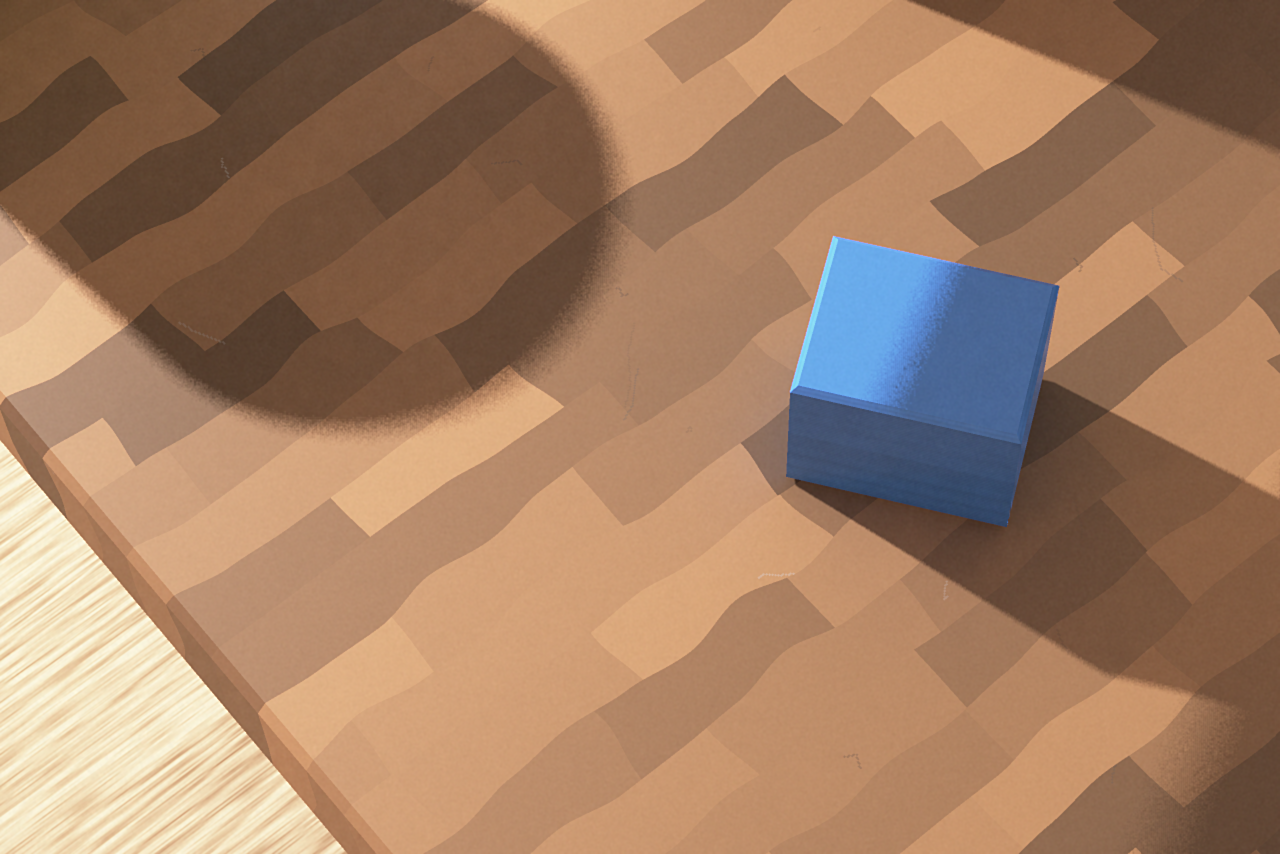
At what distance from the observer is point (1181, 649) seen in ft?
2.16

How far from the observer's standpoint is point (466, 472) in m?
0.68

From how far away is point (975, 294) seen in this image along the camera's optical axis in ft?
2.14

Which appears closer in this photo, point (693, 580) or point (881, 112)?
point (693, 580)

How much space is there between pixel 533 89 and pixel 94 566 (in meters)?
0.68

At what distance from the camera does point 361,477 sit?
677 mm

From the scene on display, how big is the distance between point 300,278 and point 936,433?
138 millimetres

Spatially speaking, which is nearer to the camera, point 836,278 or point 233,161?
point 836,278

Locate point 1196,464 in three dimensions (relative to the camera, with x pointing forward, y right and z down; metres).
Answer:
(0.675, 0.108, 0.007)

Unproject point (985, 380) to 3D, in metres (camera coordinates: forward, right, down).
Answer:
(0.643, 0.064, -0.009)

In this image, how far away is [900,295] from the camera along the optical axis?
65.1 cm

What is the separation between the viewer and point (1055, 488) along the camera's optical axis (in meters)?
0.67

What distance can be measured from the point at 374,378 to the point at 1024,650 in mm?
138

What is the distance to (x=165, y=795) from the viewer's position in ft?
4.30

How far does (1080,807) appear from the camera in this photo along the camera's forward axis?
25.33 inches

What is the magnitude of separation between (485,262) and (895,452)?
0.10 metres

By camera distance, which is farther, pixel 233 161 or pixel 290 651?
pixel 233 161
